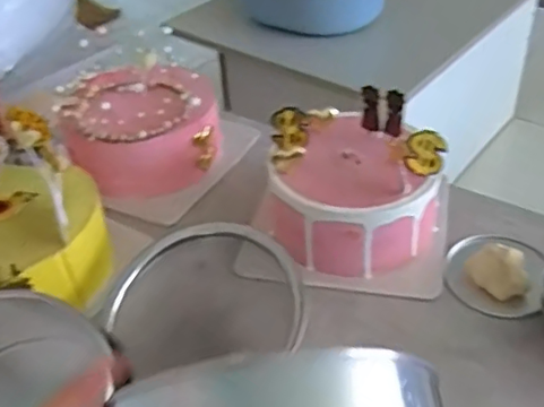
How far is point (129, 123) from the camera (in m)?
0.716
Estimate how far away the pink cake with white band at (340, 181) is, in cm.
68.3
